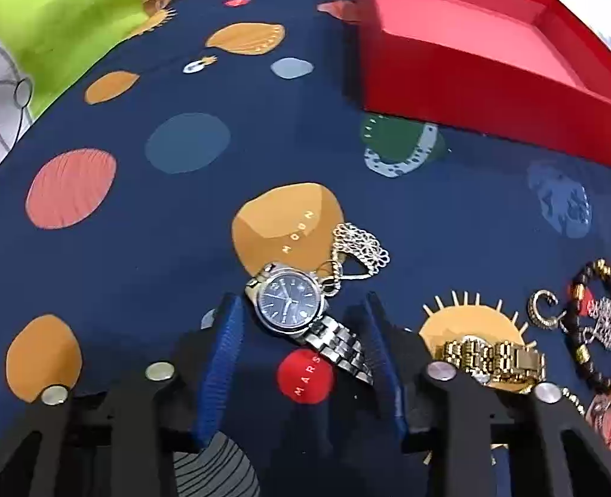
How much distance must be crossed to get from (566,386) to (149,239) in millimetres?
187

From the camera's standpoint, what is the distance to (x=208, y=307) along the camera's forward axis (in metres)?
0.126

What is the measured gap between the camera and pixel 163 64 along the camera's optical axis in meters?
0.195

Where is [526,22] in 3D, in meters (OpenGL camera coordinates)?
(0.260, 0.251, -0.307)

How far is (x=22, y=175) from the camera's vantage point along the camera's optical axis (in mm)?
145

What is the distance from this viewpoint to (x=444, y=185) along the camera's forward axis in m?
0.166

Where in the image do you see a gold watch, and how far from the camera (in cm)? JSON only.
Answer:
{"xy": [490, 358], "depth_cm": 11.9}

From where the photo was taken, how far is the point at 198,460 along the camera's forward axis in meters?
0.101

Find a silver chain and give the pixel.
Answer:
(358, 251)

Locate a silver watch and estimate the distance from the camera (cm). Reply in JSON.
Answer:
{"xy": [292, 304], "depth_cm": 12.6}

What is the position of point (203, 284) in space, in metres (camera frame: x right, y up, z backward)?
(-0.037, -0.013, -0.131)

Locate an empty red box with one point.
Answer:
[496, 57]

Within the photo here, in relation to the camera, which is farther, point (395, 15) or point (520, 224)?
point (395, 15)

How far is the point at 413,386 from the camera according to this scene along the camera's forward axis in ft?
0.246

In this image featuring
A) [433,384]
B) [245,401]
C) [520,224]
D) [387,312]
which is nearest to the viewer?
[433,384]

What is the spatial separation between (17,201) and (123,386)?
0.131 metres

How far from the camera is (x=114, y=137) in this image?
0.161 m

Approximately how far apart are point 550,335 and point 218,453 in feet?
0.462

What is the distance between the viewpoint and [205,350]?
3.33 inches

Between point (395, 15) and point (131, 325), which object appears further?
point (395, 15)

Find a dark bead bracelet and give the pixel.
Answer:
(603, 325)

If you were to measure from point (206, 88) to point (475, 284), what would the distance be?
169 mm
